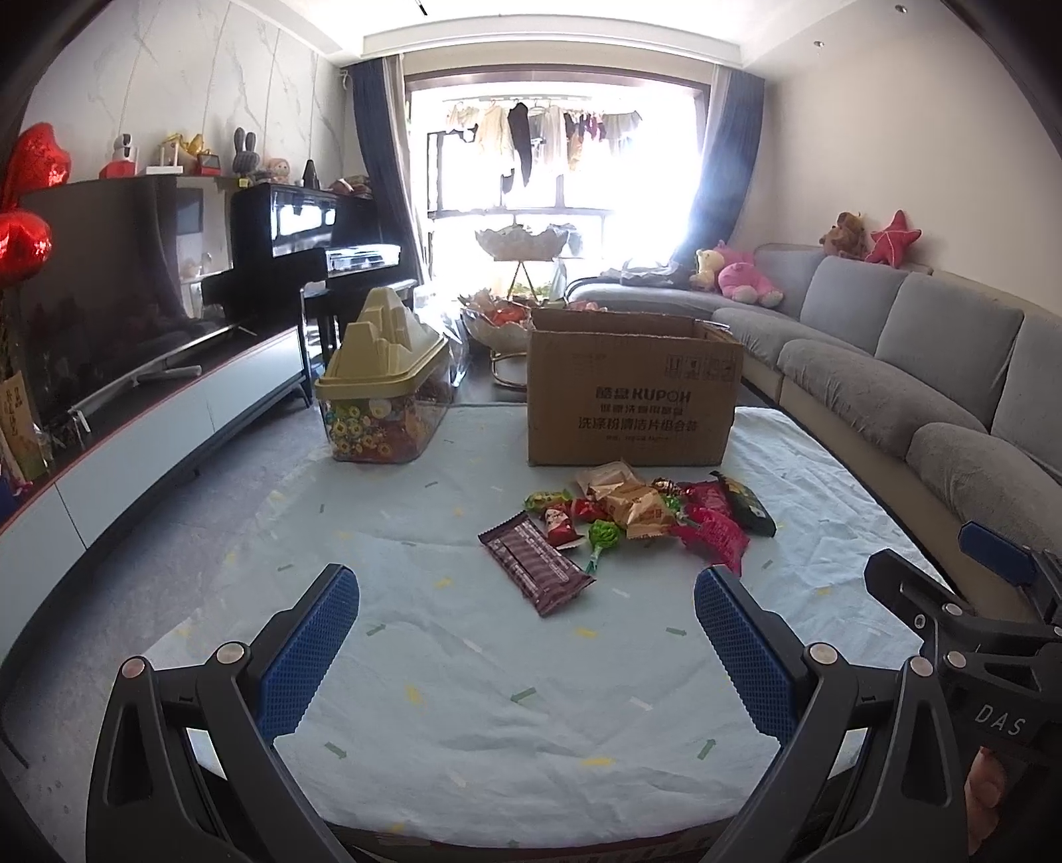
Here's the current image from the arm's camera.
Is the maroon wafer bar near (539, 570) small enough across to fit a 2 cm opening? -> No.
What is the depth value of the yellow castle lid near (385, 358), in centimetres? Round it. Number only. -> 42
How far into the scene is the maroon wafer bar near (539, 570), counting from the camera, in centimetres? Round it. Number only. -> 29
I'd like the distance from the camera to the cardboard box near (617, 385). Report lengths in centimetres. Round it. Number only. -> 40
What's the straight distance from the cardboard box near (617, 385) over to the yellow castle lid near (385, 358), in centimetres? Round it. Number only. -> 25
